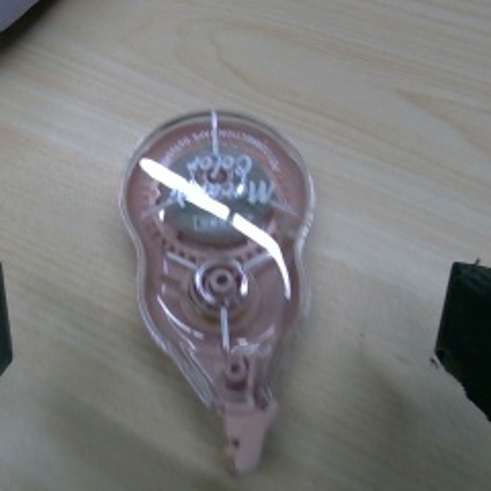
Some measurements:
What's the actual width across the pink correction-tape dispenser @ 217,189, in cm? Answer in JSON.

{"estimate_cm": 4}

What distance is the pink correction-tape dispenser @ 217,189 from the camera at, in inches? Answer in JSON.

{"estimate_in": 5}

